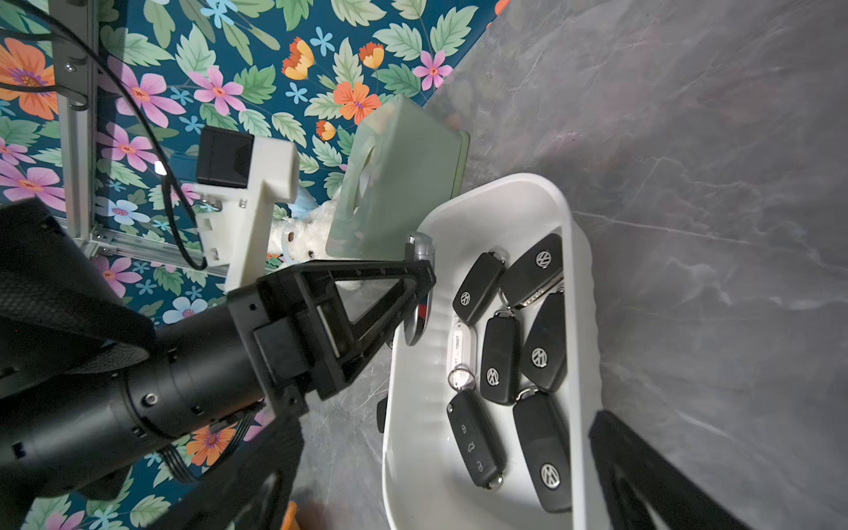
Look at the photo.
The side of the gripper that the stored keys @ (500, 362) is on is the right.
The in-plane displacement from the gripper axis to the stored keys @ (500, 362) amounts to 0.05 metres to the right and 0.09 metres down.
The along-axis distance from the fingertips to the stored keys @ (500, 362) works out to 0.11 metres.
